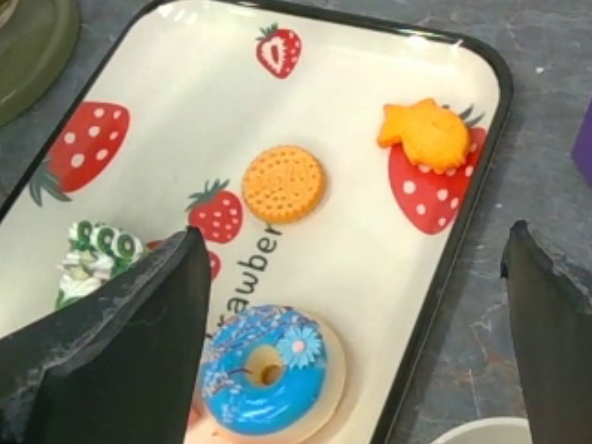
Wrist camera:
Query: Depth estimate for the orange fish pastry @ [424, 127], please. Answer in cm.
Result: approx. 44.5 cm
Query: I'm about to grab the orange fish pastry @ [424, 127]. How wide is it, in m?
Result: approx. 0.038 m
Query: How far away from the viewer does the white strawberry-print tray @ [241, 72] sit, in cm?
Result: approx. 51.3 cm
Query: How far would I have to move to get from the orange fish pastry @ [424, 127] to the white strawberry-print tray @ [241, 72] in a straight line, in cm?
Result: approx. 13.7 cm
